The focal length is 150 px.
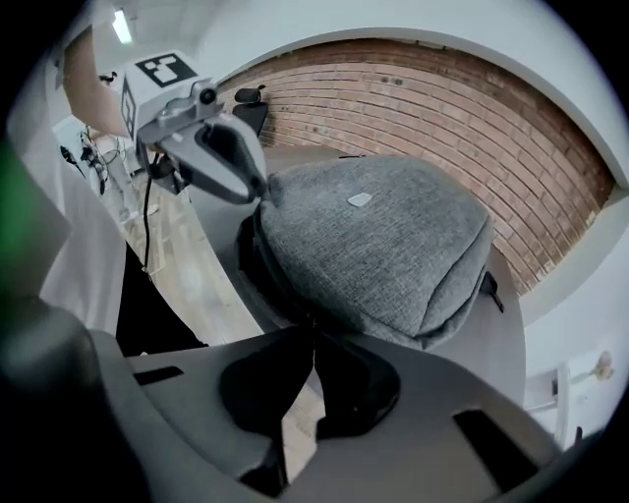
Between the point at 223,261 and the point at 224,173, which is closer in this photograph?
the point at 224,173

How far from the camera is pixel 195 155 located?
93mm

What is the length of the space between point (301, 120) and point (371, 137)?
0.560m

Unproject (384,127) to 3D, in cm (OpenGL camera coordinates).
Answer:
(32.8, 60.3, -54.4)

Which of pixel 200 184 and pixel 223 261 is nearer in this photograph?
pixel 200 184

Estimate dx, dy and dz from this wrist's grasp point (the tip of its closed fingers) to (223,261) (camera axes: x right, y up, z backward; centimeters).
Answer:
(-12.5, 4.1, -8.5)

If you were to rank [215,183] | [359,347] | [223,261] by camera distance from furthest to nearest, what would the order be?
[223,261] → [215,183] → [359,347]

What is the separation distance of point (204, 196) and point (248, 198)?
0.284m

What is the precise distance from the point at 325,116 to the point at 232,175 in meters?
0.975

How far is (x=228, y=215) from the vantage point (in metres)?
0.258

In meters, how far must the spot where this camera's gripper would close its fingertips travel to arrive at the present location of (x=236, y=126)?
0.212

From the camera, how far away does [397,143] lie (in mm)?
549

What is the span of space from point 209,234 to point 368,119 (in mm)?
856

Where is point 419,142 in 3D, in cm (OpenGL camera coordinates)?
(45.1, 48.3, -48.1)

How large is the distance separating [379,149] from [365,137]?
0.357 feet

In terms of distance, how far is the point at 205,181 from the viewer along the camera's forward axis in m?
0.102

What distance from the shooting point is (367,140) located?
0.639 metres

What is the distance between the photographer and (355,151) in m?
0.714

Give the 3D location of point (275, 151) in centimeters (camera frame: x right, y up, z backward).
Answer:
(-18.3, 46.1, -58.4)

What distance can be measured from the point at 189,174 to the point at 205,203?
0.231 metres

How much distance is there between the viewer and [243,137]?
0.128m

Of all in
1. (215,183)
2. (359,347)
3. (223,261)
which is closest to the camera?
(359,347)

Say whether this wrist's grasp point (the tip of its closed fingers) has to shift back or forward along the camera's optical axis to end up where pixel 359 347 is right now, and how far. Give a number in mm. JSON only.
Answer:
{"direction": "back", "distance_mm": 39}

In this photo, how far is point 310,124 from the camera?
80.3 cm

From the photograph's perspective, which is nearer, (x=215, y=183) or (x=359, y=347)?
(x=359, y=347)

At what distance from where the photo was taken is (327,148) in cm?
76.4
